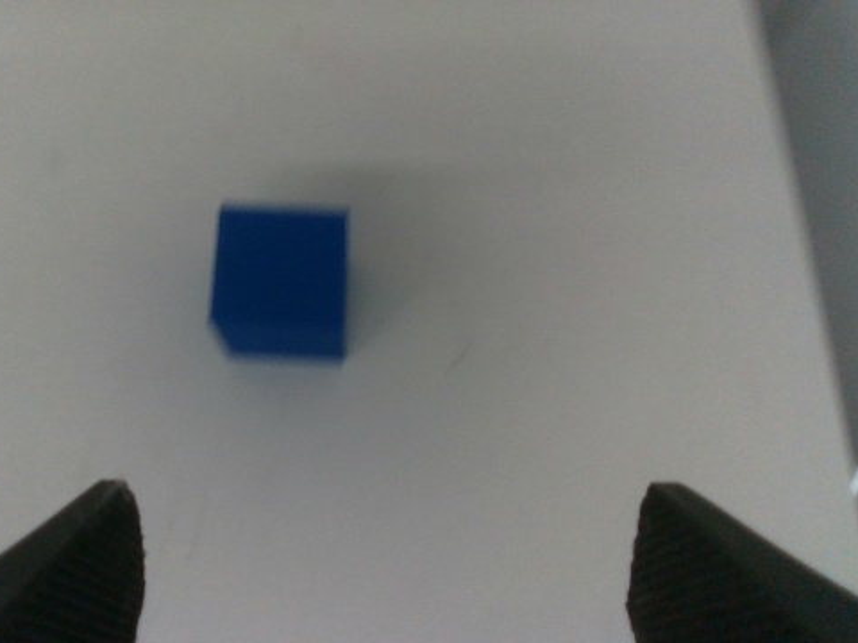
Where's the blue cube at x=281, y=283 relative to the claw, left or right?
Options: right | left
left
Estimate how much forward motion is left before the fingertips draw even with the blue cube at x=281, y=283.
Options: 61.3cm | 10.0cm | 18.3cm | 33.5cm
18.3cm
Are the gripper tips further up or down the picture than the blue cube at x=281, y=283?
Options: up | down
down
